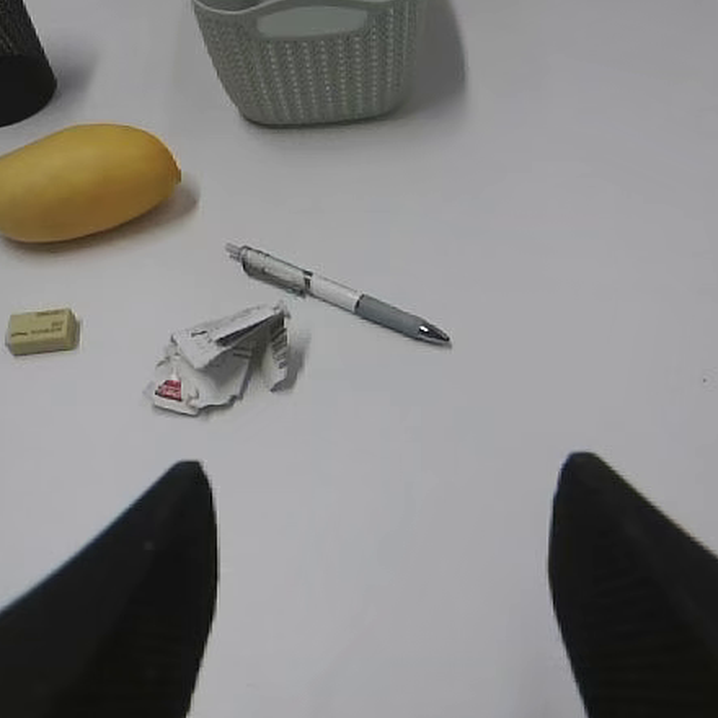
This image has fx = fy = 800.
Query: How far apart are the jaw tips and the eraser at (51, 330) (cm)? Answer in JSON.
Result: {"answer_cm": 35.7}
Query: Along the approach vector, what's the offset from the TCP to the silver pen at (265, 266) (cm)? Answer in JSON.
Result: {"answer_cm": 33.5}
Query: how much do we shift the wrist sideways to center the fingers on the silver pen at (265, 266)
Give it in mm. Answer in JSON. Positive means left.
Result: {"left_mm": 62}
